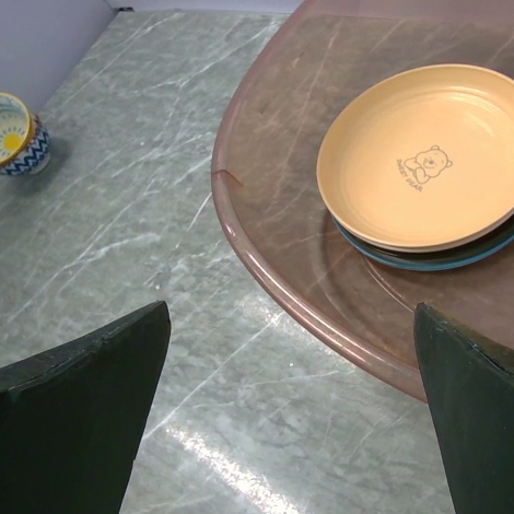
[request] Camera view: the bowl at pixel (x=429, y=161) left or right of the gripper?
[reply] Right
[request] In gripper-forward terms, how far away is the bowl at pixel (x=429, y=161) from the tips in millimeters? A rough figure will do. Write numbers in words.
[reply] Two hundred forty-seven millimetres
